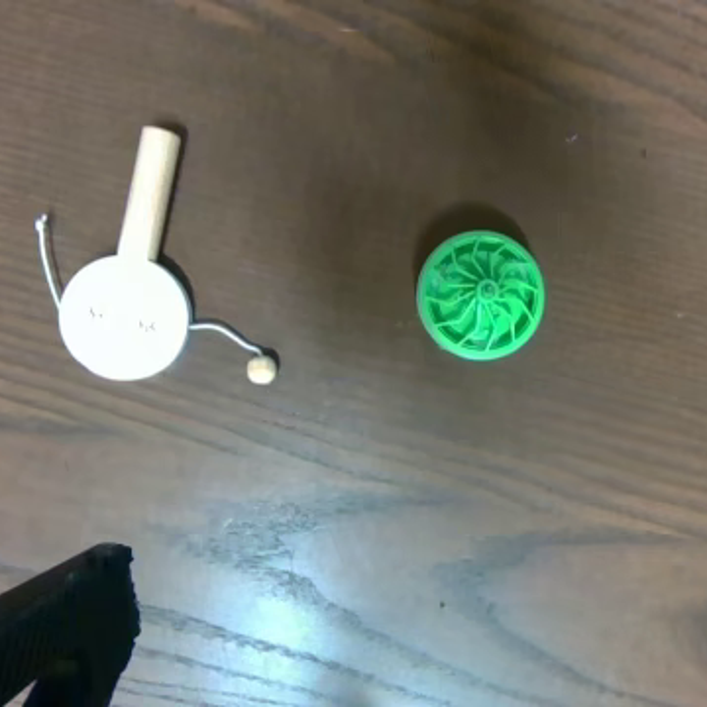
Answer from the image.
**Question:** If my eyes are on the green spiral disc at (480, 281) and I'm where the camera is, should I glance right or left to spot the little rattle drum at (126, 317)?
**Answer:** Left

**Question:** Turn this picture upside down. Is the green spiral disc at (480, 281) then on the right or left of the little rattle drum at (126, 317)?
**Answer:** Left

